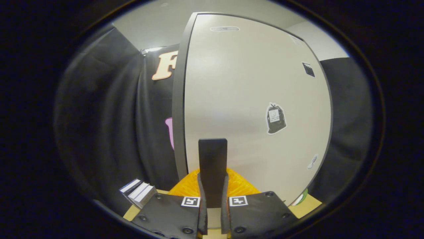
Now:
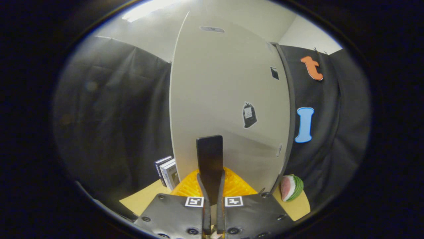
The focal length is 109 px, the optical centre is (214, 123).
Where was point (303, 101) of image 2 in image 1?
hidden
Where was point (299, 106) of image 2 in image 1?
hidden
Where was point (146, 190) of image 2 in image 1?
out of view
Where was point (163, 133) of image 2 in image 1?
[122, 142]
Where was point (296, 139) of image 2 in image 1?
hidden
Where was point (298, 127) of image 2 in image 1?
hidden
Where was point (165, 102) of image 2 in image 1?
[126, 99]
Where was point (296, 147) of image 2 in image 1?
hidden
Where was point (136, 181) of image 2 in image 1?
out of view
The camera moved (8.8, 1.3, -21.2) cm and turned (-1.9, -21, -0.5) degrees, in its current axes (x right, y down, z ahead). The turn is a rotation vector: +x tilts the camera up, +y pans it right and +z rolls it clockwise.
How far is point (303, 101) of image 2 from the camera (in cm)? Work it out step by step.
Same point in image 1: hidden, so can't triangulate
Depth by eye ≈ 54.9 cm
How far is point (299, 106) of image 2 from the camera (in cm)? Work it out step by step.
Same point in image 1: hidden, so can't triangulate
Depth by eye ≈ 56.9 cm
